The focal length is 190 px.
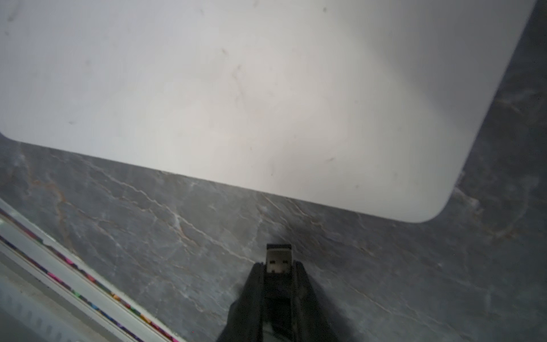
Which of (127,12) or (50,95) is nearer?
(127,12)

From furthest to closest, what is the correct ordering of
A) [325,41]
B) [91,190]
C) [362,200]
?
[91,190], [362,200], [325,41]

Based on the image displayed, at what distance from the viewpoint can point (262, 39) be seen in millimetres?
68

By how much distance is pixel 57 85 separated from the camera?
0.09m

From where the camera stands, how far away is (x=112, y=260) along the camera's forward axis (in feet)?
0.44

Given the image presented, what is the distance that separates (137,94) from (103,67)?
0.048ft

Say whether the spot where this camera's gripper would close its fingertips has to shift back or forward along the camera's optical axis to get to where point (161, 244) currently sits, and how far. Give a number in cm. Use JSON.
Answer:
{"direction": "forward", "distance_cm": 2.5}

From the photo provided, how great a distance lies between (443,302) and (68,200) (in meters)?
0.22

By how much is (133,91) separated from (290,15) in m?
0.07

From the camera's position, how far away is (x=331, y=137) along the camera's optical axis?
0.08 m

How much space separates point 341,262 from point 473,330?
2.90 inches

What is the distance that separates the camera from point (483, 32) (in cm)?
6.3

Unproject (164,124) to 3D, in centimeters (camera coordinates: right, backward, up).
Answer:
(-5.2, -9.0, 1.8)

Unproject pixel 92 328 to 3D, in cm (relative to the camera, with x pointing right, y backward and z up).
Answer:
(-15.8, -16.6, -13.1)

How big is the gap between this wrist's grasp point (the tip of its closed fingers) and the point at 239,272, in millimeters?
30

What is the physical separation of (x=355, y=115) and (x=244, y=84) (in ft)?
0.14

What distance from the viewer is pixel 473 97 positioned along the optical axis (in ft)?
0.23

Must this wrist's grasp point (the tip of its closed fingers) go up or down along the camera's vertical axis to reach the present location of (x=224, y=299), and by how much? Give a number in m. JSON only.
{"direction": "down", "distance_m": 0.030}

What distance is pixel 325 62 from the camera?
2.64 inches

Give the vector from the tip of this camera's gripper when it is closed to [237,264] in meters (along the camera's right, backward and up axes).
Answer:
(-0.023, -0.018, -0.003)

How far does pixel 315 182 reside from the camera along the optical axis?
0.290ft

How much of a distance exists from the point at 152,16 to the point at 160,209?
88 mm

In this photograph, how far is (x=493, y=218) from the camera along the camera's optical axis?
0.08 metres

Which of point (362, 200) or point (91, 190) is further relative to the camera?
point (91, 190)

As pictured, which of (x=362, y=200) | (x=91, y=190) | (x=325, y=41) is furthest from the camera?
(x=91, y=190)

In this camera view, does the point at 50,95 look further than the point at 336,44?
Yes

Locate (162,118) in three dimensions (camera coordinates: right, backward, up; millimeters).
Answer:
(-52, -89, 21)
